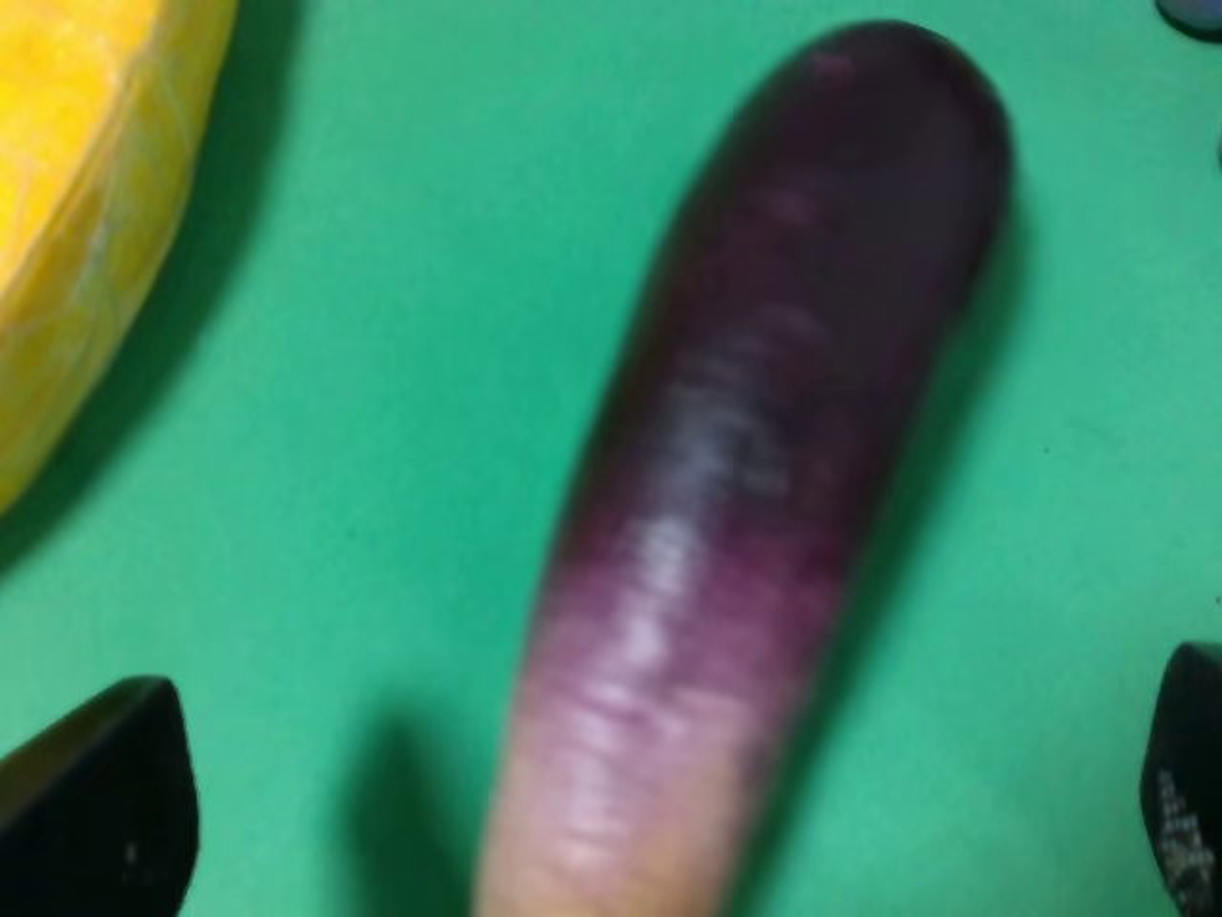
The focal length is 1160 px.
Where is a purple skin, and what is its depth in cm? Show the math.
Pixel: (821, 262)
Endpoints: (596, 429), (865, 539)
Apparent size = sqrt((865 - 596)^2 + (539 - 429)^2) = 291 px
True size: about 3.7 cm
Depth = focal length * true size / apparent size = 1160 * 3.7 / 291 = 14.7 cm
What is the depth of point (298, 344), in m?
0.187
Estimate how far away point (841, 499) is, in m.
0.142
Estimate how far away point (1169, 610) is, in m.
0.181
